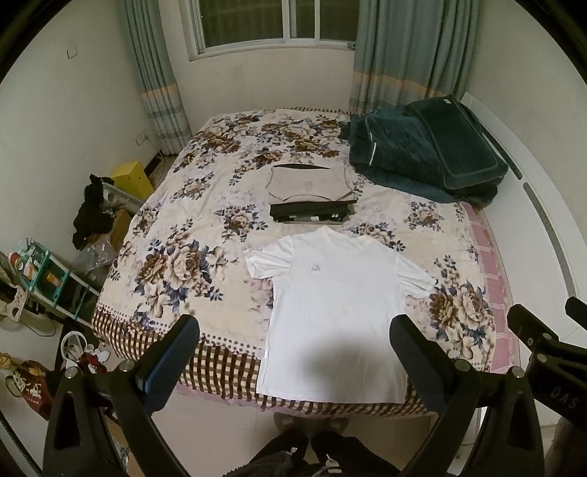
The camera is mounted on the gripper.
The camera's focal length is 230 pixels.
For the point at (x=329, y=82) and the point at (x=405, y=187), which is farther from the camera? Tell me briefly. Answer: The point at (x=329, y=82) is further away.
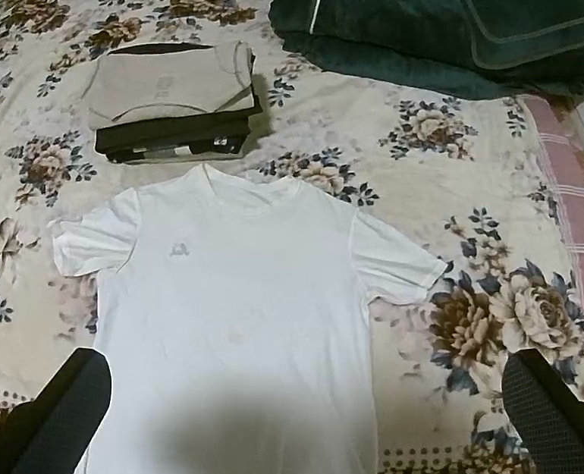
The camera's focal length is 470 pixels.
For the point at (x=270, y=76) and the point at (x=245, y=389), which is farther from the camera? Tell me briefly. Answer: The point at (x=270, y=76) is further away.
